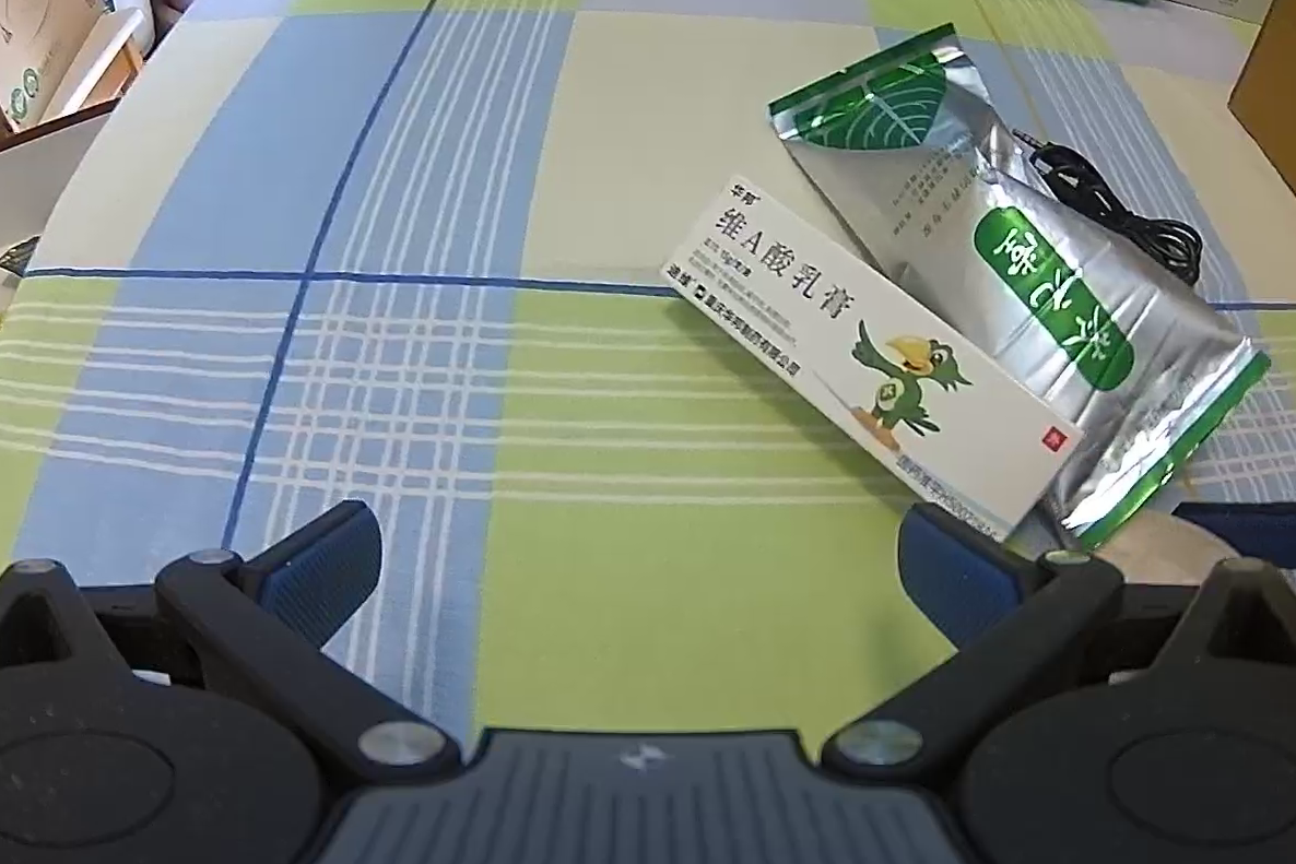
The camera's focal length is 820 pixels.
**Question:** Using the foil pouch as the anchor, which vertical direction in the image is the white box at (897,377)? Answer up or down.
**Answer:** Down

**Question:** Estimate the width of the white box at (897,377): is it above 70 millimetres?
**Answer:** No

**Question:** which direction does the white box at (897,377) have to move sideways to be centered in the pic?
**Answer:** Left

